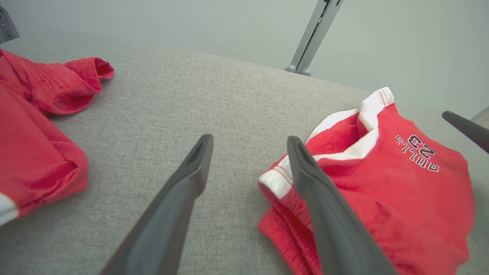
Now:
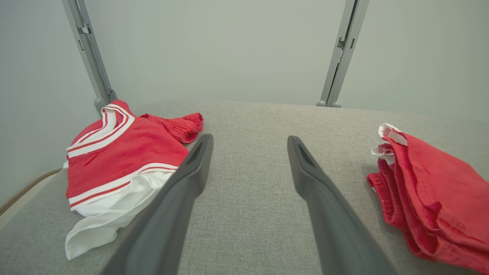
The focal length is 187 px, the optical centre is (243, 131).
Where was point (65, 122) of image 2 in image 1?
out of view
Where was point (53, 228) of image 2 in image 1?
out of view
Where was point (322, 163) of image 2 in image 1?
hidden
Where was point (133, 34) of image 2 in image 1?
out of view
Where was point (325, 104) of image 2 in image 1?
[295, 69]
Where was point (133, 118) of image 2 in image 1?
out of view
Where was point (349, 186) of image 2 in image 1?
hidden
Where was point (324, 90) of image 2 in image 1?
[297, 53]
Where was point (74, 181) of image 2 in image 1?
out of view
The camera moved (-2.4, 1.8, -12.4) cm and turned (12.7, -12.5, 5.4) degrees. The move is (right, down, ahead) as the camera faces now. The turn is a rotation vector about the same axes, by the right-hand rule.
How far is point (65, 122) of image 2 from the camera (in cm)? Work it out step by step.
Same point in image 1: out of view, so can't triangulate
Depth ≈ 58.5 cm
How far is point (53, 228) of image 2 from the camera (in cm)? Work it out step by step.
Same point in image 1: out of view, so can't triangulate
Depth ≈ 20.1 cm
